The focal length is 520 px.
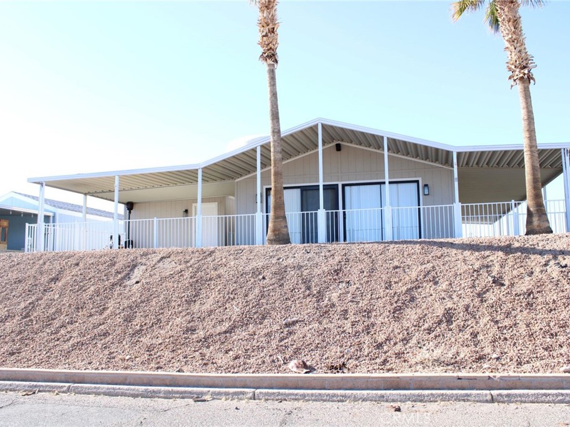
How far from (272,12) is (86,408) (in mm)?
9816

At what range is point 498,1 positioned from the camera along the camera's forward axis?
11583 millimetres

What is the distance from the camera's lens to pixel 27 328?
903cm

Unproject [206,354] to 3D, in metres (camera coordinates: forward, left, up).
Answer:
(7.42, 1.13, -2.03)

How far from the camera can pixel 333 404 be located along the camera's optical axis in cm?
589

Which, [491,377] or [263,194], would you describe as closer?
[491,377]

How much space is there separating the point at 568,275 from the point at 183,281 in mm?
6848

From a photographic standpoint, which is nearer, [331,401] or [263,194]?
[331,401]

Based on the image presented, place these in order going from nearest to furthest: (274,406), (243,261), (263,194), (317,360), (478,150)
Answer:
1. (274,406)
2. (317,360)
3. (243,261)
4. (478,150)
5. (263,194)

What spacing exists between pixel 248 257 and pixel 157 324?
9.41 feet

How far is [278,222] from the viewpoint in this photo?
11922 millimetres

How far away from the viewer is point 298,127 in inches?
541

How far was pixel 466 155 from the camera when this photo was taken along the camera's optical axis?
44.9 feet

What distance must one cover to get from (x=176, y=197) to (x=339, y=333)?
12994 mm

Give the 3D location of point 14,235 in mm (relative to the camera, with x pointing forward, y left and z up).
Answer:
(25414, 13305, -1078)

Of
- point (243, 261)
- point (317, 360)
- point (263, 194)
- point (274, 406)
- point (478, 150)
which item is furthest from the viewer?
point (263, 194)

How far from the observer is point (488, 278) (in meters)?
8.71

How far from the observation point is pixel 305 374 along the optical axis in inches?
253

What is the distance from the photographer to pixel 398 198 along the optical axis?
15053 mm

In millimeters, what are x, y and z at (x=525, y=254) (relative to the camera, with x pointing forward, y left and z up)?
(9357, -4368, -749)

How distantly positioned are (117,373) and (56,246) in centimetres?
895

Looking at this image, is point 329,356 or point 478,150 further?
point 478,150

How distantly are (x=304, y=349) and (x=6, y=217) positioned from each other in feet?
75.2
